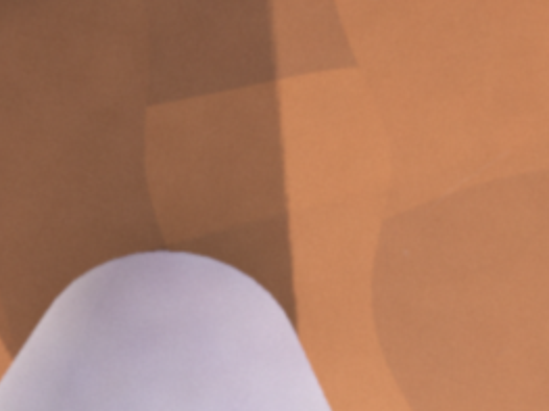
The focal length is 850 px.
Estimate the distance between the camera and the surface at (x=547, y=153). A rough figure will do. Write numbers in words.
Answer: seventeen centimetres
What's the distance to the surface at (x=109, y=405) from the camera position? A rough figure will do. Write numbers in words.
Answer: eleven centimetres
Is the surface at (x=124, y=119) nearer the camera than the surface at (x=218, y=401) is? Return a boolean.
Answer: false
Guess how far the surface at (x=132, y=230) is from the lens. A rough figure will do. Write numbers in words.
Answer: seventeen centimetres
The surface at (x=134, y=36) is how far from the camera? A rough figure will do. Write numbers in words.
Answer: fifteen centimetres
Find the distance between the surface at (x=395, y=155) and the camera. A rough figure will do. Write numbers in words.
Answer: sixteen centimetres
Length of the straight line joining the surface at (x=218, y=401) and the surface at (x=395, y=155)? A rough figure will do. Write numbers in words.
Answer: seven centimetres
